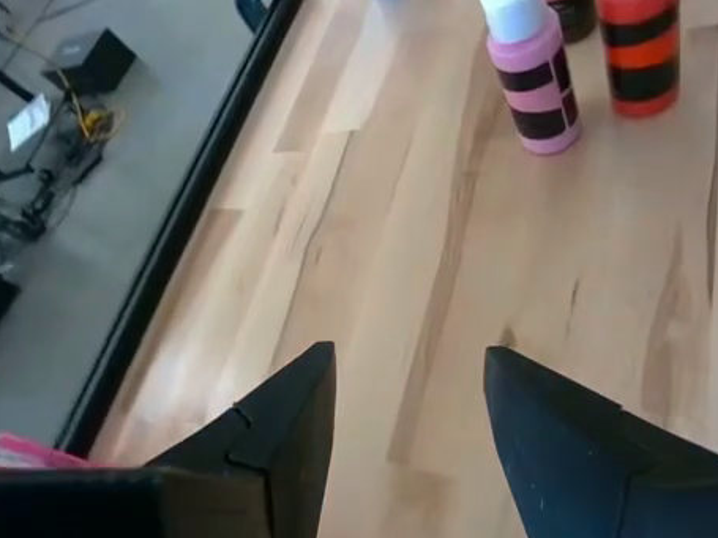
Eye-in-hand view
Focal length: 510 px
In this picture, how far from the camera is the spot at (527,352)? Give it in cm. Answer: The depth is 24.3 centimeters.
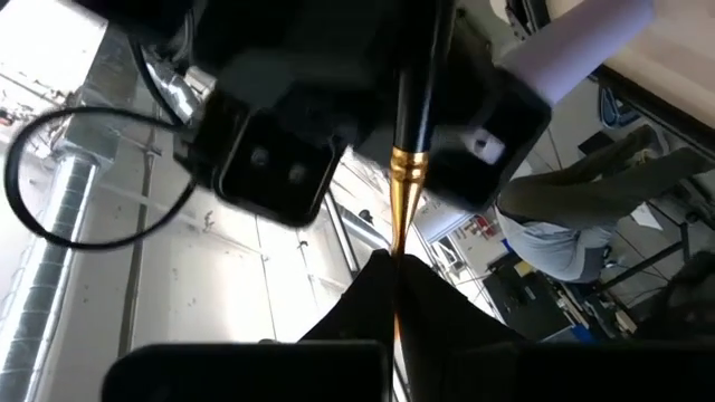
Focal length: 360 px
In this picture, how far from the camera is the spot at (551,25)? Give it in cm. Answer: The depth is 35.6 centimeters.
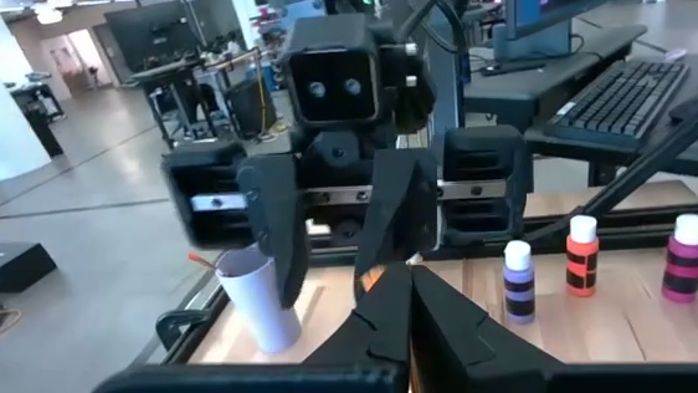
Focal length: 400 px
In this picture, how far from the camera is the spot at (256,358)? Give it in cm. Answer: The depth is 51.2 centimeters.
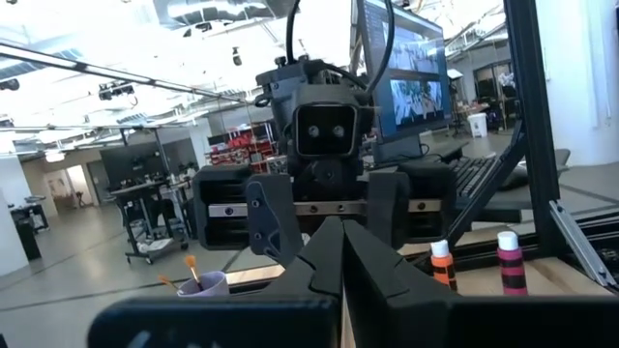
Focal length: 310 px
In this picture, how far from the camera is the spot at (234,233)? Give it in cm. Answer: The depth is 23.5 centimeters.
